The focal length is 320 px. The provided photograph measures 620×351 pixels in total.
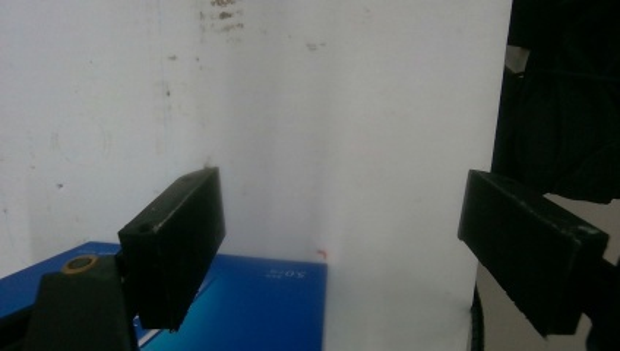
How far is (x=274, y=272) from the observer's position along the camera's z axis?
0.921ft

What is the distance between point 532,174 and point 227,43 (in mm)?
359

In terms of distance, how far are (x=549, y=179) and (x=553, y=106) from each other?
83 millimetres

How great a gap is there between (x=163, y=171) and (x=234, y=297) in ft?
0.463

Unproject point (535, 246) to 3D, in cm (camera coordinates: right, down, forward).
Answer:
(5.2, 1.6, 7.3)

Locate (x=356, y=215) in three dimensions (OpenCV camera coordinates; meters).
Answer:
(0.042, 0.037, 0.295)

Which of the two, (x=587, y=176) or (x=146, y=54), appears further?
(x=587, y=176)

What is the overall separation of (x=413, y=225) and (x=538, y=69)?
0.264 metres

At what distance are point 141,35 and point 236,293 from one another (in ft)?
0.788

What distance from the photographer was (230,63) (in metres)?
0.281

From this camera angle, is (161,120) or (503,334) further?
(503,334)

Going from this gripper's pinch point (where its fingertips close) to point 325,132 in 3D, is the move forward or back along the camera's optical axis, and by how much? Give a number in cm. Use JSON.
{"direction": "forward", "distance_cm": 17.1}

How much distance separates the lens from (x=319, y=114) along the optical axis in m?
0.282

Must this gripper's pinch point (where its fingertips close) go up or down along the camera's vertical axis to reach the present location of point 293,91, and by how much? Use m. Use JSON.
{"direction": "up", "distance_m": 0.082}

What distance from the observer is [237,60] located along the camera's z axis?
0.919ft

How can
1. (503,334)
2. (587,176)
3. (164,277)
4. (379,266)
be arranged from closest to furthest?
1. (164,277)
2. (379,266)
3. (587,176)
4. (503,334)

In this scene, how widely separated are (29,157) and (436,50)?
0.397 meters

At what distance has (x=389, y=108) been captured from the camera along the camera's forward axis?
27.7cm

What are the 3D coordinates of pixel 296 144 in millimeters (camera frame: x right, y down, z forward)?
(-13, -29, 288)

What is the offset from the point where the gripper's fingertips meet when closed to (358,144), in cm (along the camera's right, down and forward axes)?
(3.4, -3.6, 17.0)

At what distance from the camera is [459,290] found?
0.986ft

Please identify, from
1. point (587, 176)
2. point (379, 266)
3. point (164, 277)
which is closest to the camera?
point (164, 277)

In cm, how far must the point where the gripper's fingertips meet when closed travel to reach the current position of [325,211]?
18.4

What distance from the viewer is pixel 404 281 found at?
0.992ft

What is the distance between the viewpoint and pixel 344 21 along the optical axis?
0.268m

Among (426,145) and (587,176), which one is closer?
(426,145)

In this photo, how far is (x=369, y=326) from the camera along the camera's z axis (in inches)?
12.29
